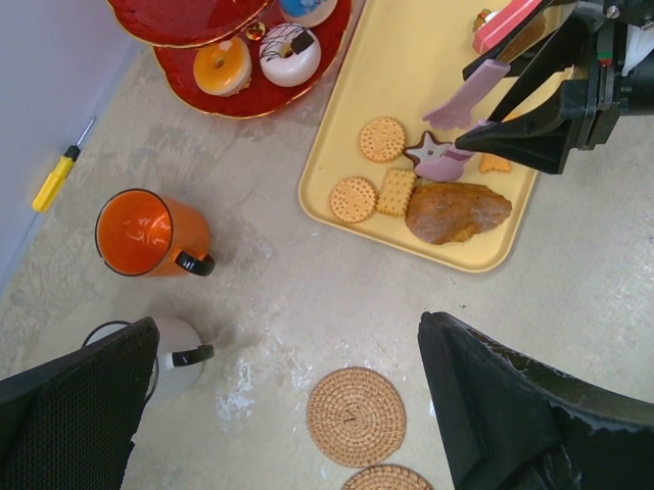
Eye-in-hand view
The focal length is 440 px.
### Moving the white iced donut at [289, 53] toward the orange mug at [146, 233]: is that a move to the left or to the right in this view?
left

### if the flat yellow tray at [410, 61] stays where it is, does the gripper have to go left to line up with it?
No.

### In the wrist camera image, which vertical direction is the white iced donut at [289, 53] from the orange mug at [146, 233]? Reply with down or up.
up

### On screen, must the orange mug at [146, 233] move down or up to reach the flat yellow tray at [410, 61]?
up

### Would 38 inches of travel straight ahead put the fingertips short of the white iced donut at [289, 53]?
No.

